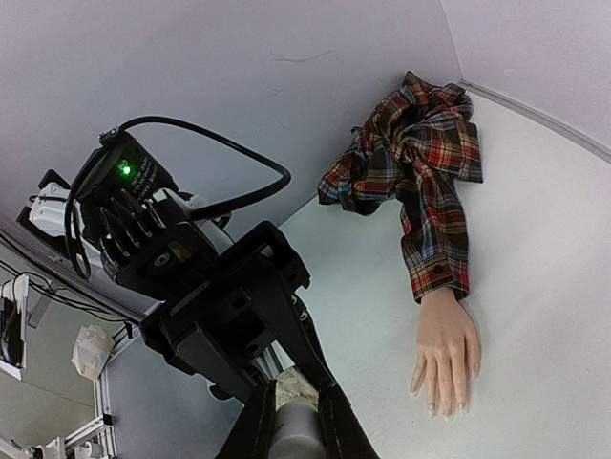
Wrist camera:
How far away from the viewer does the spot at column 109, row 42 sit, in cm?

around 41.9 centimetres

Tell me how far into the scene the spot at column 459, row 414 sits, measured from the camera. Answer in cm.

around 36.1 centimetres

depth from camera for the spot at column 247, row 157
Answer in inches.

around 25.2 inches

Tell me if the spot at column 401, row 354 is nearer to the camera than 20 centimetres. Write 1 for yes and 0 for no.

0

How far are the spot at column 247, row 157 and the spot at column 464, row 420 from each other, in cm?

around 59.0 centimetres

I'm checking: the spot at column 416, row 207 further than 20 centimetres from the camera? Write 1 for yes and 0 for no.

1

